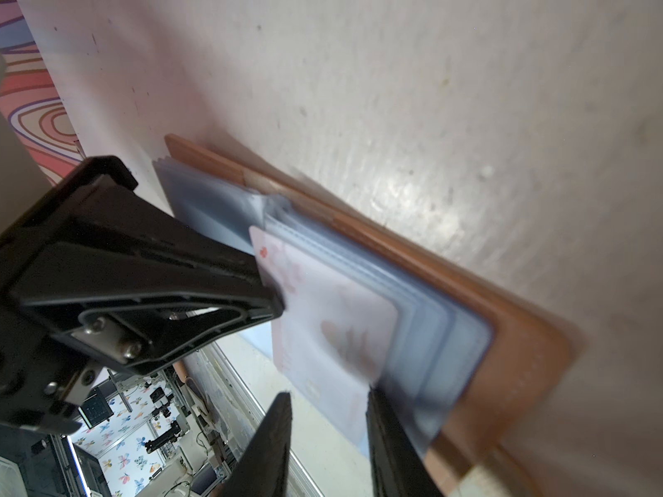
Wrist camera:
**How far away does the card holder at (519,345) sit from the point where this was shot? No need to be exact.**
2 inches

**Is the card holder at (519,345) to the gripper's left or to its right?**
right

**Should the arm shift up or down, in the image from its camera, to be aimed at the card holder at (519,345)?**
up

